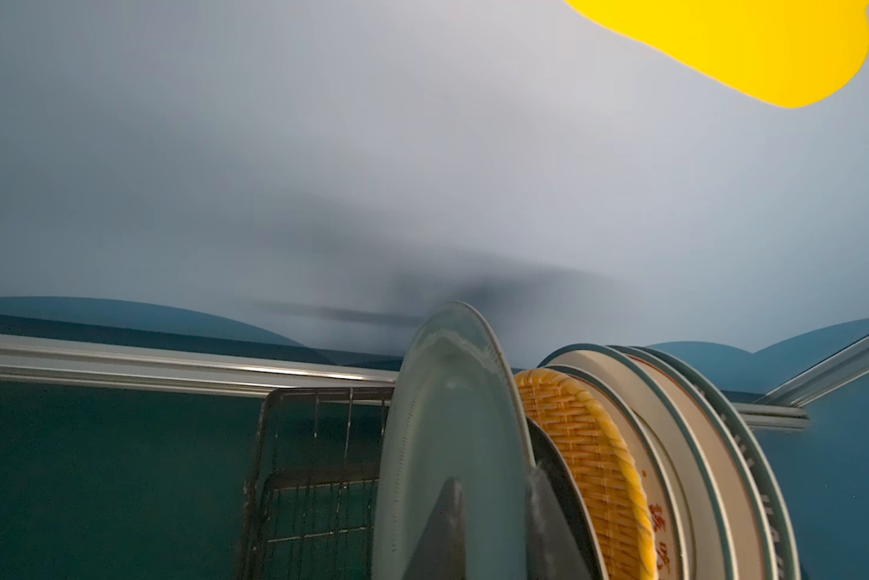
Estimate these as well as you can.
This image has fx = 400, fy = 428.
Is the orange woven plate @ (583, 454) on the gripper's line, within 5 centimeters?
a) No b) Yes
a

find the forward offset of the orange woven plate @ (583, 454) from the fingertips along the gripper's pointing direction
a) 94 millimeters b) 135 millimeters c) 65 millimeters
a

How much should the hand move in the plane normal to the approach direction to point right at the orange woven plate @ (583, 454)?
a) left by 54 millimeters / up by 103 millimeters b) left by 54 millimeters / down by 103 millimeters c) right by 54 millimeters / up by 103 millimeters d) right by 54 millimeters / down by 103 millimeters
d

